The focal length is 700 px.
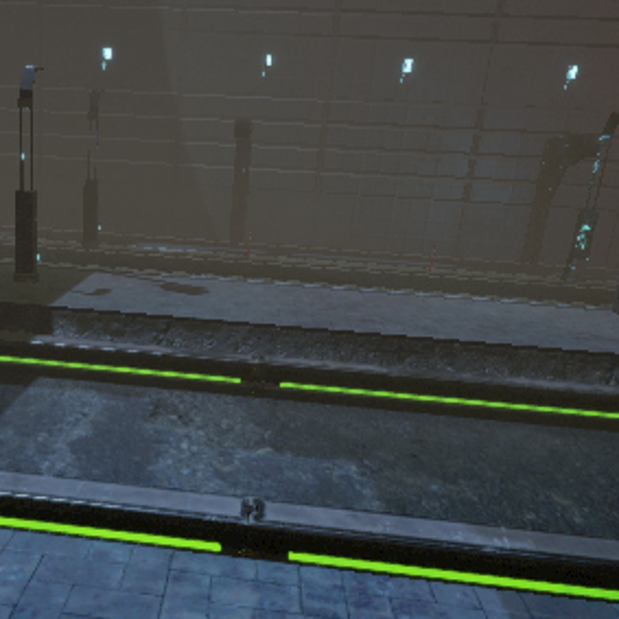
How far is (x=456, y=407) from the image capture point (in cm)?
1519

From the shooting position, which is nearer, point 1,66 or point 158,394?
point 158,394

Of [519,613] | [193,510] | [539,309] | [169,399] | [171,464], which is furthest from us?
[539,309]

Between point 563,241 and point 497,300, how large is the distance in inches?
429

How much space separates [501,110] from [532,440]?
63.3 ft

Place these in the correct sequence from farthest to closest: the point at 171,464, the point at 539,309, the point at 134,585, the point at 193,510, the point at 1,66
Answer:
the point at 1,66, the point at 539,309, the point at 171,464, the point at 193,510, the point at 134,585

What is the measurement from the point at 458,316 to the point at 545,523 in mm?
9162

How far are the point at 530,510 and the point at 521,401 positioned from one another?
4.48 meters

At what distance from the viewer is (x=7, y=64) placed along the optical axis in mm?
28627

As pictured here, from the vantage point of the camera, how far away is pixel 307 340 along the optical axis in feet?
54.6

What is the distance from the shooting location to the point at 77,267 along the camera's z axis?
70.0 feet

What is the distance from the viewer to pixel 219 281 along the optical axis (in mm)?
21393

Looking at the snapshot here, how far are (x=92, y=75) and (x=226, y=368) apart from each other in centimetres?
1933

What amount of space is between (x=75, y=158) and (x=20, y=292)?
13.9 metres

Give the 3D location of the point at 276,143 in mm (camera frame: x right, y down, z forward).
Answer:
(-1625, -6809, 30034)

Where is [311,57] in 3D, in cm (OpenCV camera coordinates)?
(-22, -999, 2959)

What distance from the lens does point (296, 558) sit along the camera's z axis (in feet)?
28.1

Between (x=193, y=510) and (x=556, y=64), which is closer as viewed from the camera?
(x=193, y=510)

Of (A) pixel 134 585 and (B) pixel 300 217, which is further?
(B) pixel 300 217

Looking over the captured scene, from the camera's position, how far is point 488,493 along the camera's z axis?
11.7m

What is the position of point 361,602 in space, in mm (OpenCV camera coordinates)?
(443, 2715, 6488)

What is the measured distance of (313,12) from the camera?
2923 centimetres

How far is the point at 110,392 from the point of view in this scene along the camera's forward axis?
14.0 metres
